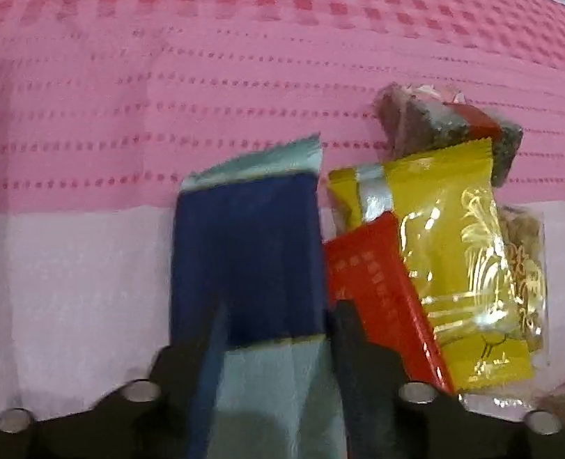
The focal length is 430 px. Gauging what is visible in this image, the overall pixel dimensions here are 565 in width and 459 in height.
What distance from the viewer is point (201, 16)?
22.8cm

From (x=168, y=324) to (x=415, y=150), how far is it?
12.3cm

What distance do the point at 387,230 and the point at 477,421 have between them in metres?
0.09

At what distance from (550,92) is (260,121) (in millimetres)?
240

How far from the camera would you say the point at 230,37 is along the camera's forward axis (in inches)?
8.76

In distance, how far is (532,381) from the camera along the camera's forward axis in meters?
0.16

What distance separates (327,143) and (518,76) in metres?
0.19

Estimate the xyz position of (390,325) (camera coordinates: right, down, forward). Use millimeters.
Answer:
(35, 32, 134)

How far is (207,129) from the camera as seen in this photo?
188 mm

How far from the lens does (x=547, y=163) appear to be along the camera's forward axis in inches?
9.11

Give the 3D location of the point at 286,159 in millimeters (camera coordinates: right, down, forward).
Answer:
(1, -23, 141)

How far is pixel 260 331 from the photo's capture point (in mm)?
119

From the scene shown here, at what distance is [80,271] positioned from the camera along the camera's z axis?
14.6 cm

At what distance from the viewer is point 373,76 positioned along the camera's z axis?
23.1cm

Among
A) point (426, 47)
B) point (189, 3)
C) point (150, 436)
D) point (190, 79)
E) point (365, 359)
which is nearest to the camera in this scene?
point (150, 436)

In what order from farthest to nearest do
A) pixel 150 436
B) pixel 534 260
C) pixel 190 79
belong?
pixel 190 79 > pixel 534 260 > pixel 150 436

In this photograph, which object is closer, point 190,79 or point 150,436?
point 150,436

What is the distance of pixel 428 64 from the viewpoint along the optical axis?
0.25 metres

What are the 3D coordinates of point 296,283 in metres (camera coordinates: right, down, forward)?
(0.004, 0.016, 0.122)

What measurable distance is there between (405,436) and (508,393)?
116 mm

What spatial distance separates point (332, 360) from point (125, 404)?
2.19 inches

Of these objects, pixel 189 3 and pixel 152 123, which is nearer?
pixel 152 123

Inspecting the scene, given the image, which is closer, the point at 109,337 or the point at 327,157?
the point at 109,337
